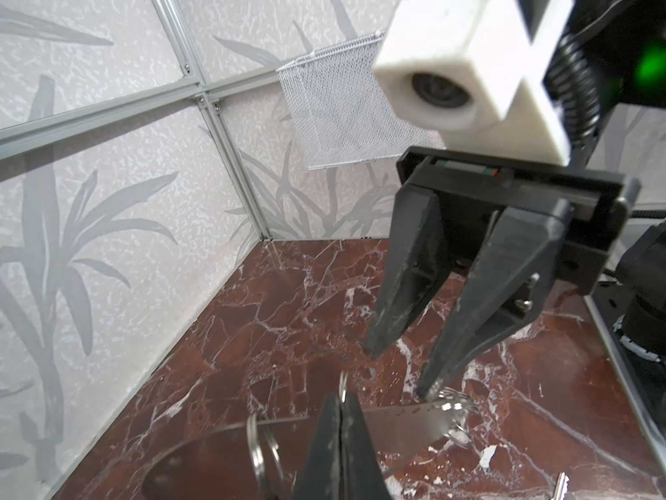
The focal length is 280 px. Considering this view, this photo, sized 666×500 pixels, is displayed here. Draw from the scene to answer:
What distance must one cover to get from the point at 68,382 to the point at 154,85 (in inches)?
20.70

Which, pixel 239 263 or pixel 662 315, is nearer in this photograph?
pixel 662 315

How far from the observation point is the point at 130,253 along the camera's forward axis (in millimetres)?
545

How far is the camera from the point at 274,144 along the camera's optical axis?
2.338 ft

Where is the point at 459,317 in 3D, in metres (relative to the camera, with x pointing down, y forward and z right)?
(0.025, 0.109, 0.050)

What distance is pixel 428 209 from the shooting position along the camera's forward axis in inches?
5.17

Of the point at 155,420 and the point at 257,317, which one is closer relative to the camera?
the point at 155,420

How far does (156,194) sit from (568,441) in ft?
2.46

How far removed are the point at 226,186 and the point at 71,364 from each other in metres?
0.46

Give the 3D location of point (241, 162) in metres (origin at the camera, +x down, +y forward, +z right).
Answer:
(-0.222, 0.768, -0.246)

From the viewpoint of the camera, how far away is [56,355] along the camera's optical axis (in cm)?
44.4

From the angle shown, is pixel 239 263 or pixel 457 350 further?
pixel 239 263

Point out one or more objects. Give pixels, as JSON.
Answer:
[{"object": "flat grey metal keyring plate", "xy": [398, 426]}, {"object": "small silver key", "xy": [561, 486]}]

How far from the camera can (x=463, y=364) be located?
0.12 metres

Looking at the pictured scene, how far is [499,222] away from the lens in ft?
0.36

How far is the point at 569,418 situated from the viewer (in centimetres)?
31.0

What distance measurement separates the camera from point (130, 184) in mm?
545

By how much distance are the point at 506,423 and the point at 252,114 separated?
0.73 metres
